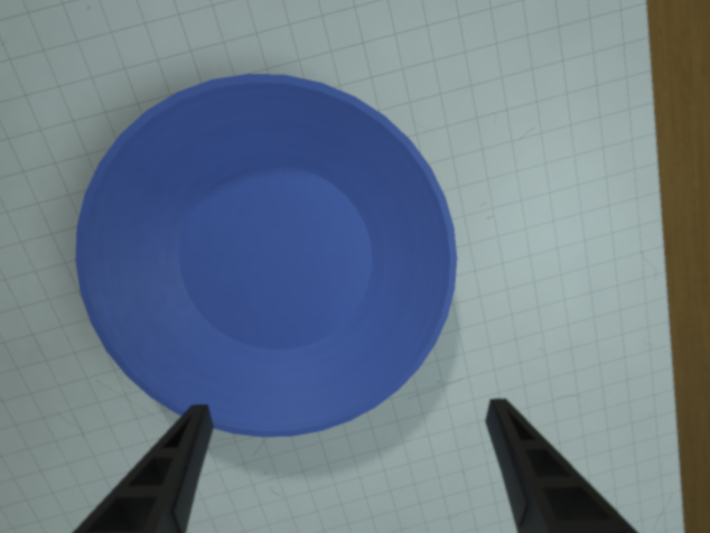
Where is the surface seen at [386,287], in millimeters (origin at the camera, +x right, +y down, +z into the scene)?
(14, 9, 207)

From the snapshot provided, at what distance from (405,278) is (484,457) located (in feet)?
0.381

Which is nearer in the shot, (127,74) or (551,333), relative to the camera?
(127,74)

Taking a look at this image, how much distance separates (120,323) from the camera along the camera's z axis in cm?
19.0

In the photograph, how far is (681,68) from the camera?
3.263 feet

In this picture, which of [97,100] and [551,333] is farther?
[551,333]

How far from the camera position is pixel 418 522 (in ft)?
0.833

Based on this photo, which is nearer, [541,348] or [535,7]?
[535,7]

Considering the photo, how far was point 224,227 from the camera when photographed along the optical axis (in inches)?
7.82

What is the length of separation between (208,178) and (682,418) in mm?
1482

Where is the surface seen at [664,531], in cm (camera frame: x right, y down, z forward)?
(18.3, 15.6, 27.0)

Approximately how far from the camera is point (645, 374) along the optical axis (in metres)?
0.240

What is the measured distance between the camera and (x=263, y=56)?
0.609 ft

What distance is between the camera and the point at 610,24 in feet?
0.633

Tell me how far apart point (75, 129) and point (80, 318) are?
83mm

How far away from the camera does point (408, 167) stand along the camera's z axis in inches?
7.12

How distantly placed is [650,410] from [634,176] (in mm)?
128
